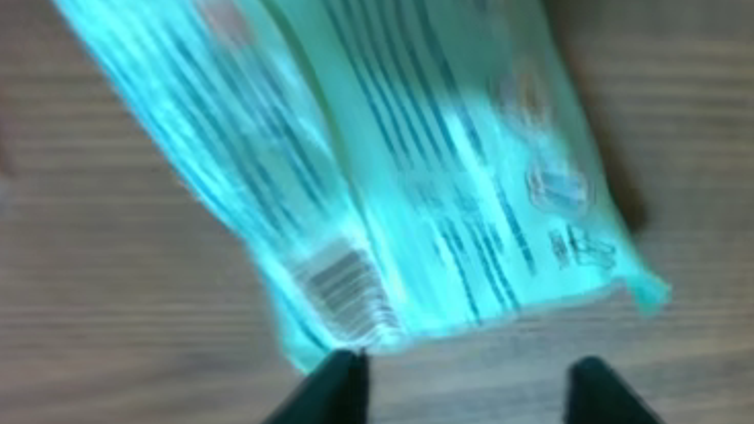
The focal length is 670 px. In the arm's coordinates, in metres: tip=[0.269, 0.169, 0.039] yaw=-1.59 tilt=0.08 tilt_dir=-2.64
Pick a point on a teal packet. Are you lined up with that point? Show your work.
Teal packet: pixel (404, 154)
Spot straight below the gripper: (468, 270)
Error right in the image: about -0.010 m
Error up in the image: about 0.024 m
Image right, in the arm's axes = (cos(yaw), sin(yaw)) = (cos(-1.59), sin(-1.59)) = (-0.019, -1.000)
Image up, in the arm's axes = (-sin(yaw), cos(yaw)) = (1.000, -0.019)
Move = error right * image right + error up * image up = -0.010 * (-0.019, -1.000) + 0.024 * (1.000, -0.019) = (0.024, 0.010) m
New position = tip + move = (0.269, 0.169) + (0.024, 0.010) = (0.293, 0.179) m
Length of the move = sqrt(0.024^2 + 0.010^2) = 0.026 m
Lined up (within 0.02 m)? 0.026 >= 0.02, so no
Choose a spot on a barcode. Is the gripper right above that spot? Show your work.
Barcode: pixel (341, 281)
Spot straight below the gripper: (468, 270)
Error right in the image: about -0.023 m
Error up in the image: about -0.002 m
Image right, in the arm's axes = (cos(yaw), sin(yaw)) = (cos(-1.59), sin(-1.59)) = (-0.019, -1.000)
Image up, in the arm's axes = (-sin(yaw), cos(yaw)) = (1.000, -0.019)
Move = error right * image right + error up * image up = -0.023 * (-0.019, -1.000) + (-0.002) * (1.000, -0.019) = (-0.002, 0.023) m
New position = tip + move = (0.269, 0.169) + (-0.002, 0.023) = (0.267, 0.192) m
Length of the move = sqrt((-0.002)^2 + 0.023^2) = 0.023 m
Lined up (within 0.02 m)? 0.023 >= 0.02, so no
